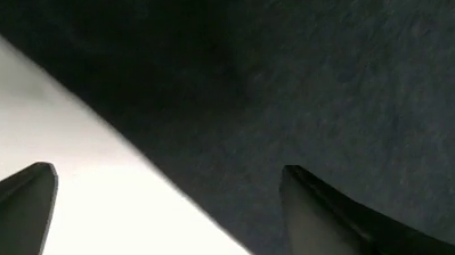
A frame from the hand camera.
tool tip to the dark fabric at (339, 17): 8 cm
